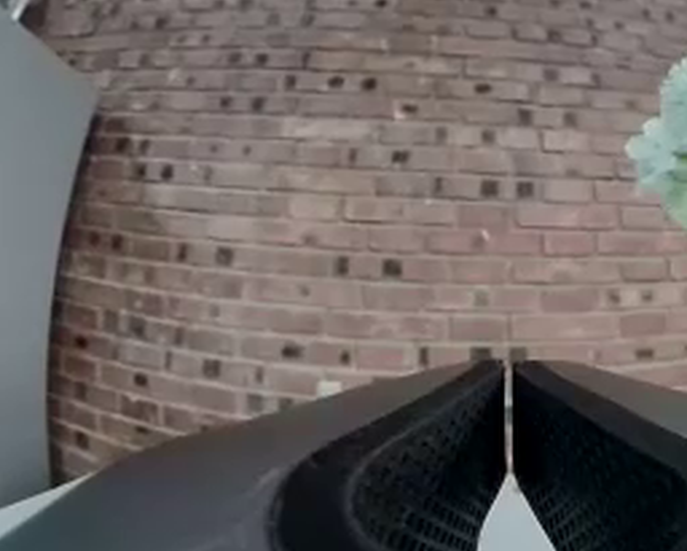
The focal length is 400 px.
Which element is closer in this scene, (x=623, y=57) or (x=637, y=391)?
(x=637, y=391)

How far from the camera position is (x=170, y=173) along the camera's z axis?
958 mm

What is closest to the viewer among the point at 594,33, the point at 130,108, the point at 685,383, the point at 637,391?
the point at 637,391

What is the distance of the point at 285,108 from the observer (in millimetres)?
902

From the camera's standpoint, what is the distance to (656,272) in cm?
69.7

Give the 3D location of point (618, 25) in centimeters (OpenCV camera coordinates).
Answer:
(65.6, -61.5, 71.9)

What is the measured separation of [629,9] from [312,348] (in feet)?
3.703

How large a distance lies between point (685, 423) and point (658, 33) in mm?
1144

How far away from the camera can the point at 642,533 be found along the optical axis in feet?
0.185

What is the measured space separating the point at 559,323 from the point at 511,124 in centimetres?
44.1

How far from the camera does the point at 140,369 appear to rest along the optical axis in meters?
0.947

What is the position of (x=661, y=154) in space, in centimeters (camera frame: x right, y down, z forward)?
(18.9, -6.7, 18.7)

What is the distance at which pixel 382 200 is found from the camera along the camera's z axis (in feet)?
2.759

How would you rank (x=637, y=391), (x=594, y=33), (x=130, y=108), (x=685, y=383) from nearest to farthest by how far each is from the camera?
(x=637, y=391) → (x=685, y=383) → (x=594, y=33) → (x=130, y=108)

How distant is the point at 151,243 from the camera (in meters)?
0.957

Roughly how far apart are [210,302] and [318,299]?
23.4 centimetres

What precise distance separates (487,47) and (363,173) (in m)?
0.419

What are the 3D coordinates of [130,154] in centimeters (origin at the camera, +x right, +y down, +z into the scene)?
(-53.0, -26.3, 98.9)

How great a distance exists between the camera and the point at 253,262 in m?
0.898

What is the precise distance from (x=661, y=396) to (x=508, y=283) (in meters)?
0.747

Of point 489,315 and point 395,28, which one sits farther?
point 395,28

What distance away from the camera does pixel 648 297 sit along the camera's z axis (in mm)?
702
